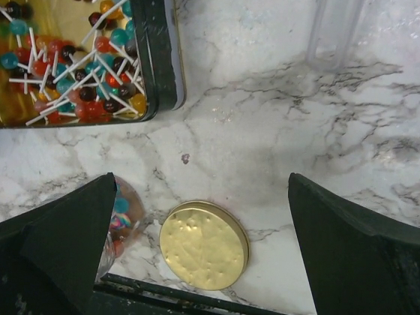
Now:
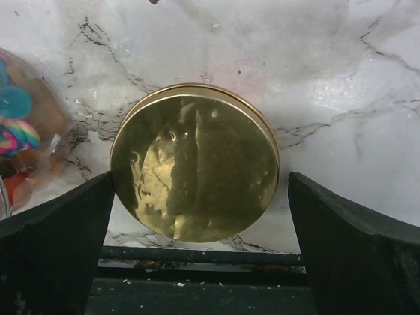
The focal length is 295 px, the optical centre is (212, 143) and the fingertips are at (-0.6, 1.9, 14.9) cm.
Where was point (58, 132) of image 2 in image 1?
[139, 218]
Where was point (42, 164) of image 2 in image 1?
[130, 234]
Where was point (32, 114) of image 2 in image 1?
[128, 210]
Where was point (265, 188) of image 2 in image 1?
[239, 263]
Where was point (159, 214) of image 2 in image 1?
[183, 268]
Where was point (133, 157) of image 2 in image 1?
[171, 235]
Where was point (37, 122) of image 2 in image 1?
[130, 214]
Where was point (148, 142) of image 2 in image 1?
[179, 230]
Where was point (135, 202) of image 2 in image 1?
[170, 259]
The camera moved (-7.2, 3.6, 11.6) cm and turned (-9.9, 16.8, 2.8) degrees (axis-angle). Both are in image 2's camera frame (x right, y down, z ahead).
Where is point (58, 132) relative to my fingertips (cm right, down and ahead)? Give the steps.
Same point in image 1: (139, 218)
Lens distortion: small
With the camera's turn undone = (139, 218) rotated by (9.9, -16.8, -2.8) degrees = (44, 177)
Parallax in y = 177 - 132 = 45 px
Pixels from centre = 177 - 143 = 34 px
Depth = (focal length · move down - pixels from centre · move ahead) / parallax = (295 · 3.6 - 34 · 11.6) / 45 = (1062 - 394.4) / 45 = 667.6 / 45 = 14.8 cm
Right of the camera = (x - centre x) · depth / focal length = (58 - 212) · 14.8 / 295 = -7.7 cm
Down from the camera = (y - centre y) · depth / focal length = (132 - 143) · 14.8 / 295 = -0.6 cm
From the fingertips = (right, down, depth) - fingertips = (-7.7, -0.6, 14.8) - (-0.6, 1.9, 14.9) = (-7.1, -2.5, -0.1) cm
Between the fingers? no
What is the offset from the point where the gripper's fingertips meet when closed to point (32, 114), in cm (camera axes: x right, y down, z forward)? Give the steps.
Same point in image 1: (128, 210)
Lens distortion: small
With the camera's turn undone = (128, 210) rotated by (9.9, -16.8, -2.8) degrees = (29, 170)
Parallax in y = 170 - 114 = 56 px
Pixels from centre = 170 - 143 = 27 px
Depth = (focal length · move down - pixels from centre · move ahead) / parallax = (295 · 3.6 - 27 · 11.6) / 56 = (1062 - 313.2) / 56 = 748.8 / 56 = 13.4 cm
Right of the camera = (x - centre x) · depth / focal length = (32 - 212) · 13.4 / 295 = -8.2 cm
Down from the camera = (y - centre y) · depth / focal length = (114 - 143) · 13.4 / 295 = -1.3 cm
From the fingertips = (right, down, depth) - fingertips = (-8.2, -1.3, 13.4) - (-0.6, 1.9, 14.9) = (-7.6, -3.2, -1.5) cm
Between the fingers? no
